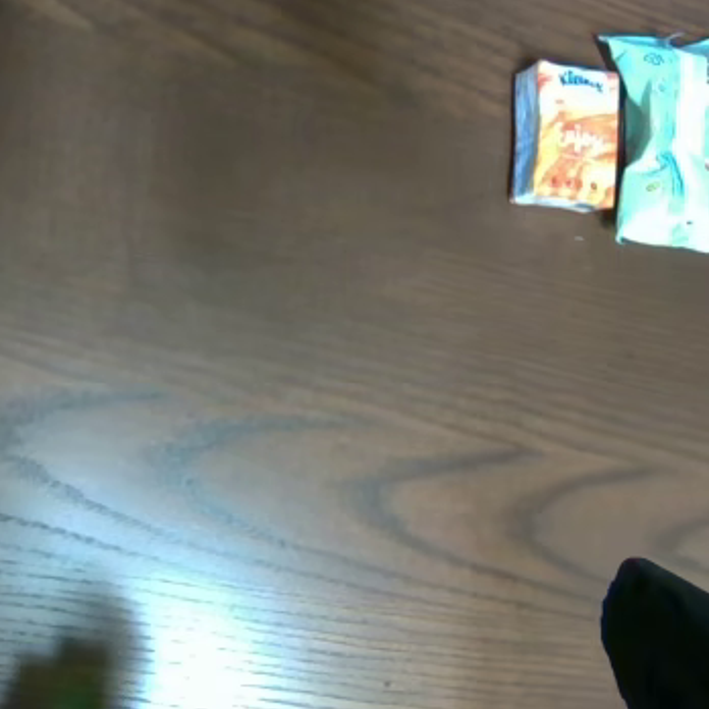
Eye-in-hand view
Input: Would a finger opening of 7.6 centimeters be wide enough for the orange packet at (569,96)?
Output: yes
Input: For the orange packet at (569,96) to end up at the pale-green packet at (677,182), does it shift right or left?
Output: right
